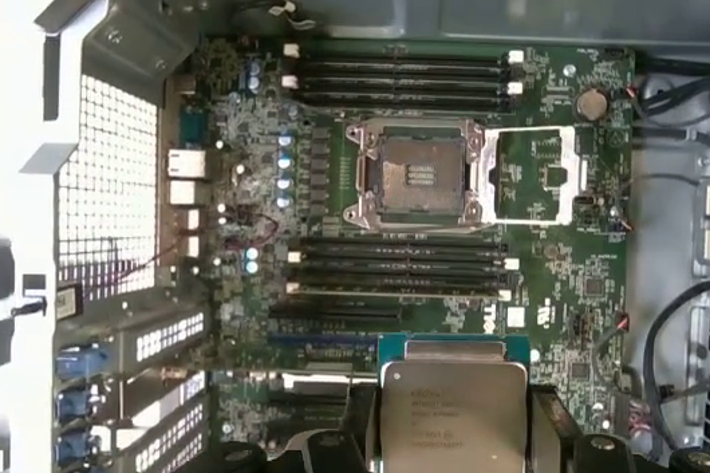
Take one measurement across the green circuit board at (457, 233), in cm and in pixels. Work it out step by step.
Physical span ≈ 28.3 cm
Edges: (212, 228), (625, 238)
Apparent span = √((625 − 212)² + (238 − 228)²) = 413 px
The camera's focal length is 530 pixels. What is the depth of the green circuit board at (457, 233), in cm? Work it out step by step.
Distance = focal length × physical span ÷ apparent span = 530 × 28.3 ÷ 413 = 36.3 cm
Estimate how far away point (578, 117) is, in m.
0.360
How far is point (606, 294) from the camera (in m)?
0.366
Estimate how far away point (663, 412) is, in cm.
38.1
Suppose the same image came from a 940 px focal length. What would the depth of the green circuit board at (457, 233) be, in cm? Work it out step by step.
Distance = focal length × physical span ÷ apparent span = 940 × 28.3 ÷ 413 = 64.4 cm
